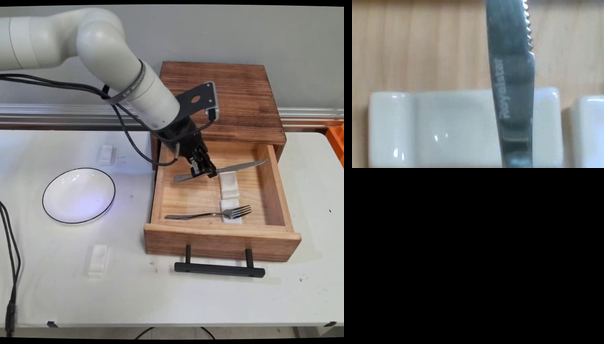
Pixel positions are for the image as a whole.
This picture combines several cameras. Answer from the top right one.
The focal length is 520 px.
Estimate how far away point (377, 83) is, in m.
0.303
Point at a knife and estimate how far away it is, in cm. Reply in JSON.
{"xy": [510, 77], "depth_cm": 17.0}
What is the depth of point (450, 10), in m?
0.313
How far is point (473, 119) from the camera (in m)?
0.274
